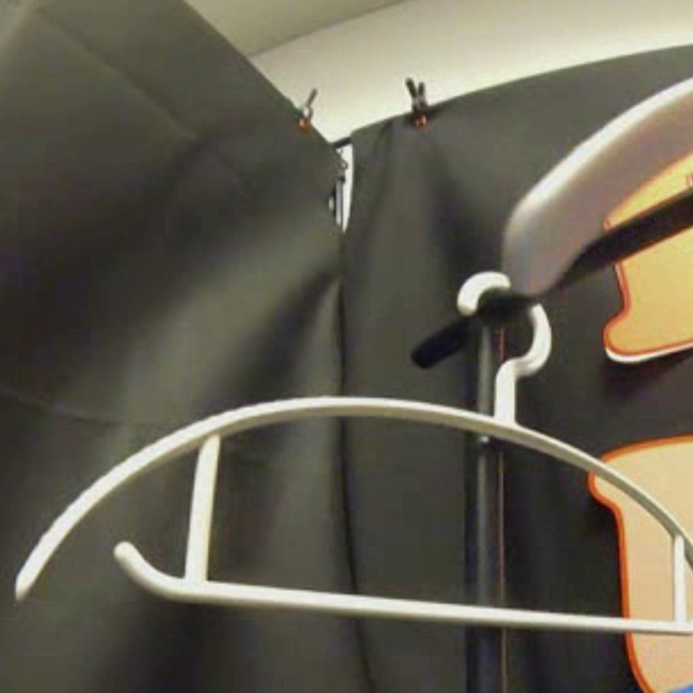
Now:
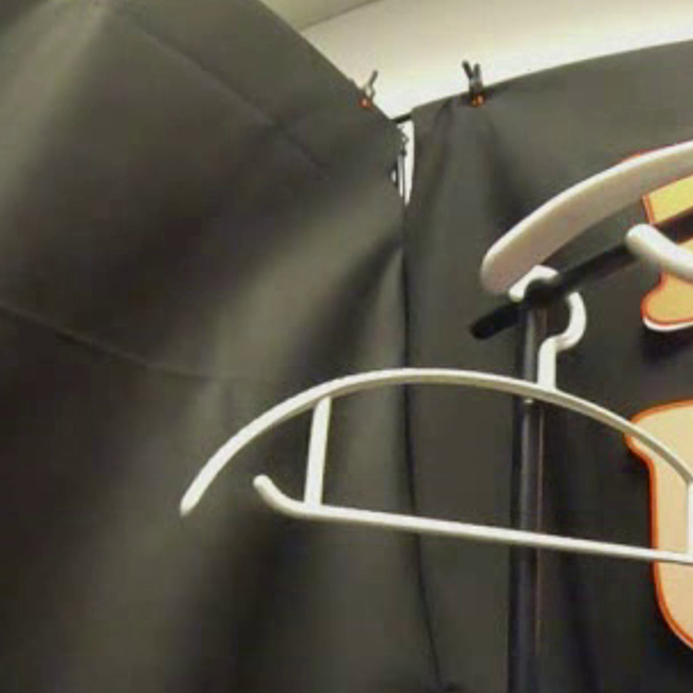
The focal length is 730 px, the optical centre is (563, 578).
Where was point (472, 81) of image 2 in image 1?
[416, 100]
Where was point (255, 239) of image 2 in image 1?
[175, 266]
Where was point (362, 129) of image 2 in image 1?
[298, 151]
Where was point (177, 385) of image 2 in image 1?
[79, 430]
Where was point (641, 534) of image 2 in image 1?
[610, 596]
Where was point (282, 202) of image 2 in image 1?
[207, 226]
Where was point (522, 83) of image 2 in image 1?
[470, 101]
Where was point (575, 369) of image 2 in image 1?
[533, 403]
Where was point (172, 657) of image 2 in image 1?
out of view
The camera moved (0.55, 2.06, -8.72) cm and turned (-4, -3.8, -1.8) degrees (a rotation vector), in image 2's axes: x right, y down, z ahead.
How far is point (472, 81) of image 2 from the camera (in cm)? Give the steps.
Match in image 1: (416, 100)
Lens distortion: too large to triangulate
Estimated depth ~ 89.9 cm
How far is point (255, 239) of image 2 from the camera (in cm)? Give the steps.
Match in image 1: (175, 266)
Lens distortion: too large to triangulate
Estimated depth ~ 68.3 cm
